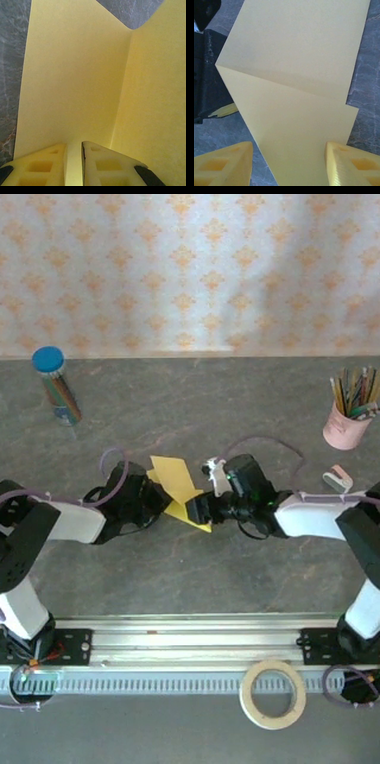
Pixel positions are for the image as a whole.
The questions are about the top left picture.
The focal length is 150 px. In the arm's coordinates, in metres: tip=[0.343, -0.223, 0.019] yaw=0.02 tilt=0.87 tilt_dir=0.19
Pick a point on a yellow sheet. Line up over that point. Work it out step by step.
Yellow sheet: at (74, 77)
Spot straight below the gripper: (67, 146)
Gap right in the picture ≈ 0.009 m
Gap up in the picture ≈ 0.043 m
Picture right, in the arm's axes = (cos(yaw), sin(yaw)) = (cos(0.02), sin(0.02)) = (1.000, 0.020)
Picture up, in the arm's axes = (-sin(yaw), cos(yaw)) = (-0.020, 1.000)
Move = gap right · picture right + gap up · picture up = 0.009 · (1.000, 0.020) + 0.043 · (-0.020, 1.000) = (0.008, 0.043) m
New position = tip + move = (0.343, -0.223) + (0.008, 0.043) = (0.351, -0.180) m
Length of the move = √(0.008² + 0.043²) = 0.044 m
Already lined up (within 0.02 m)? 0.044 ≥ 0.02, so no
